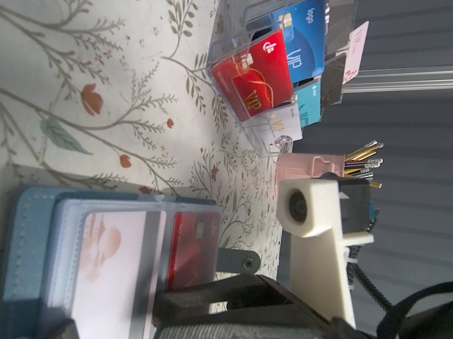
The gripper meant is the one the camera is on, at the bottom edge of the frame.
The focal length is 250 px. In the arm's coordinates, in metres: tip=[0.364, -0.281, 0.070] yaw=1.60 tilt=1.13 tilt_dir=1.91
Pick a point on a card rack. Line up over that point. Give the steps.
Card rack: pixel (257, 144)
Where the gripper would land: (110, 301)
Error right in the picture ≈ 0.269 m
Error up in the picture ≈ 0.059 m
Picture right, in the arm's axes = (cos(yaw), sin(yaw)) = (cos(1.60), sin(1.60)) = (-0.029, 1.000)
Picture up, in the arm's axes = (-sin(yaw), cos(yaw)) = (-1.000, -0.029)
Move = error right × picture right + error up × picture up = 0.269 × (-0.029, 1.000) + 0.059 × (-1.000, -0.029) = (-0.067, 0.267) m
Target = tip + move = (0.364, -0.281) + (-0.067, 0.267) = (0.297, -0.014) m
Length of the move = √((-0.067)² + 0.267²) = 0.275 m
Lined up to begin with (within 0.02 m)? 0.275 ≥ 0.02, so no
